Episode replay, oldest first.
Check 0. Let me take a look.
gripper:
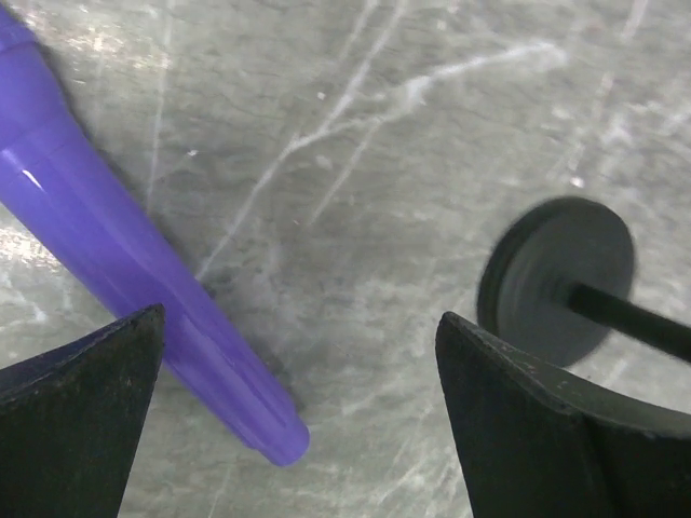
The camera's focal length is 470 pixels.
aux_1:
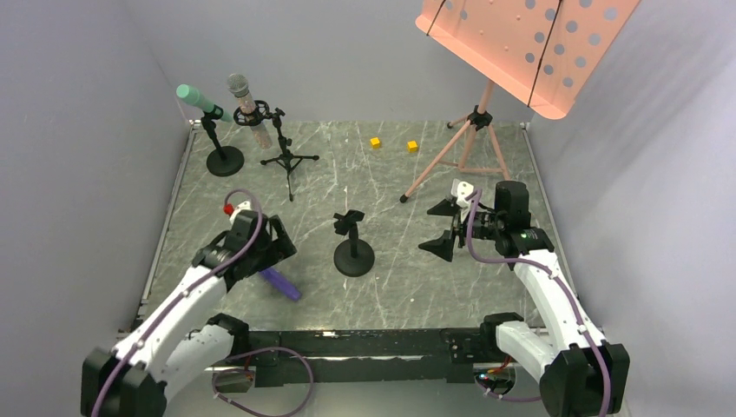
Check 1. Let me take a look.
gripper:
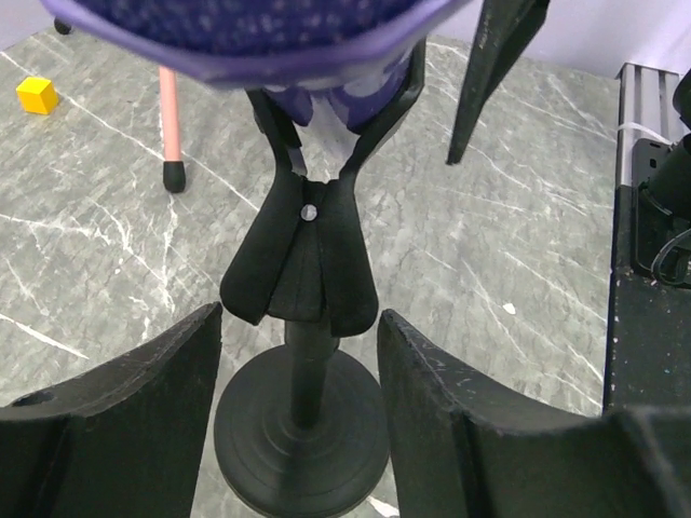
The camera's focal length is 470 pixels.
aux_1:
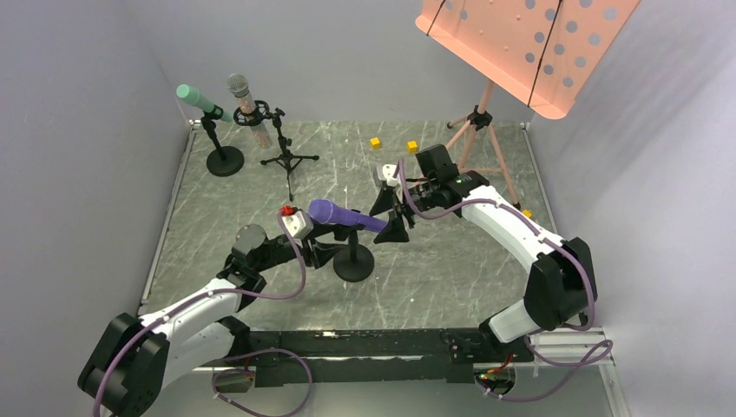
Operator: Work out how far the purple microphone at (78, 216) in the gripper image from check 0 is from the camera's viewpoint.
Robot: ~151 mm.
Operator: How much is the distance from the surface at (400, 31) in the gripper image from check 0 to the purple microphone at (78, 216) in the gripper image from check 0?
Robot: ~158 mm.
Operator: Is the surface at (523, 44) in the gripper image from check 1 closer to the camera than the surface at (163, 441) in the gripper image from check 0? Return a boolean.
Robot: True
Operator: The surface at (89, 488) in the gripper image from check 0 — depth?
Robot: ~98 mm.
